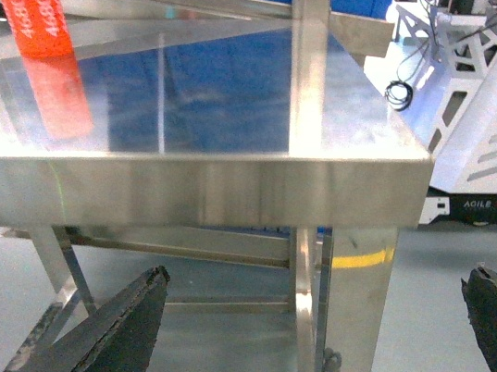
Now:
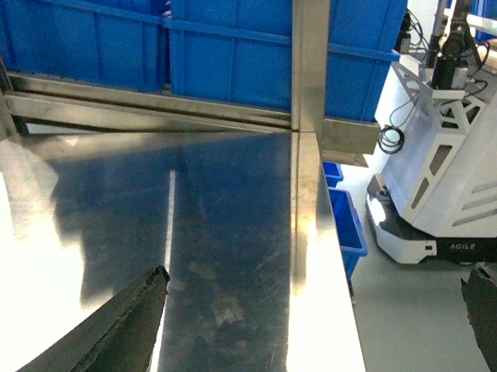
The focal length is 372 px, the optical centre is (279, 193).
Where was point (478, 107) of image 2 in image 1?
[496, 47]
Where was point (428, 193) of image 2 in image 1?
[441, 146]
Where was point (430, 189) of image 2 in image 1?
[443, 141]
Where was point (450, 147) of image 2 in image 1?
[465, 94]
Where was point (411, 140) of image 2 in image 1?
[420, 92]
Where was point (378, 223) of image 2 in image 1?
hidden
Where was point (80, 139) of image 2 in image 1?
hidden
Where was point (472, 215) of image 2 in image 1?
[488, 168]
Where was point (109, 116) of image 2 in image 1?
[80, 0]
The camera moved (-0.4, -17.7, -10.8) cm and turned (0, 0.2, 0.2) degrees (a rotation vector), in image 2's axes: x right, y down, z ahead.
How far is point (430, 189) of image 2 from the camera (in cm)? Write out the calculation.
Same point in image 1: (443, 141)
Lens distortion: small
With the camera's turn undone = (443, 141) rotated by (0, -0.2, -0.2) degrees = (441, 141)
Shift in y = 141 - 189 = -48 px
Pixels from centre = 141 - 193 = -52 px
Depth = (focal length * move down - pixels from centre * move ahead) / shift = (372 * (-17.7) - (-52) * (-10.8)) / (-48) = (-6584.4 - 561.6) / (-48) = -7146 / (-48) = 148.9 cm
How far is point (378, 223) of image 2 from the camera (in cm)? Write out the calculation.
Same point in image 1: hidden, so can't triangulate
Depth by eye ≈ 160.2 cm
